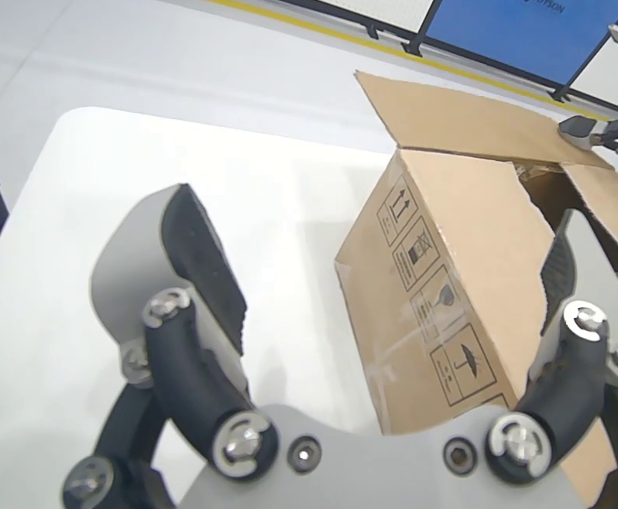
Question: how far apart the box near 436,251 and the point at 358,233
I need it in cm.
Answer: 11.5 cm

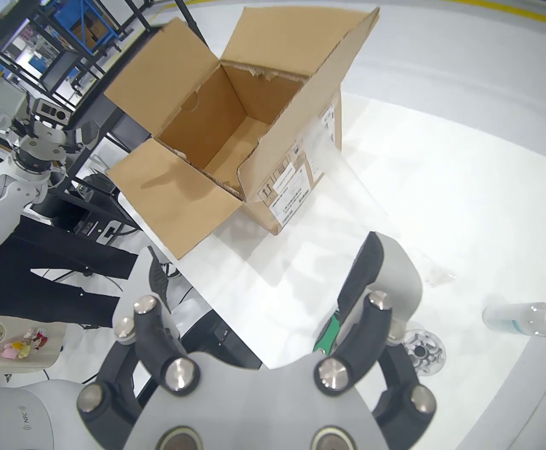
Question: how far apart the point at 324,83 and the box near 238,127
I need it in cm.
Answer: 39.3 cm

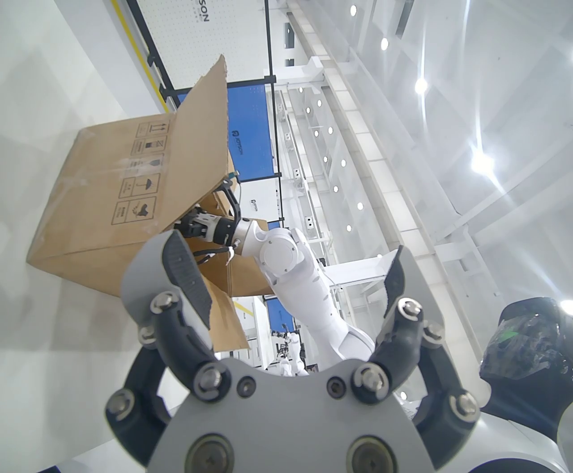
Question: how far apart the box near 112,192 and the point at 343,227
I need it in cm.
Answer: 680.5 cm

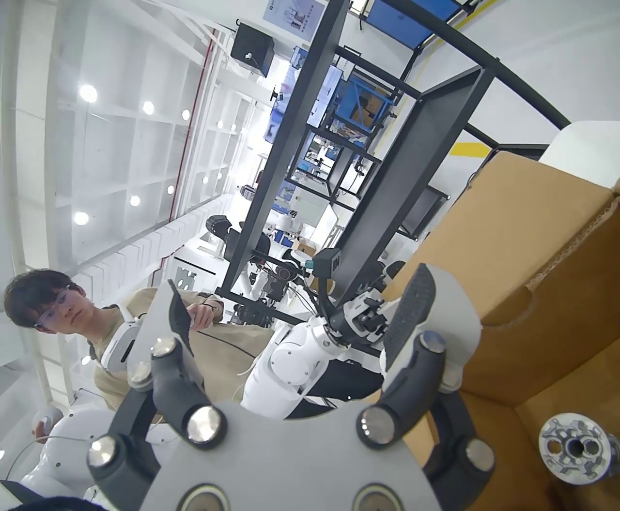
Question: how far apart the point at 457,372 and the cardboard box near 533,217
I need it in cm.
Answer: 19.0 cm

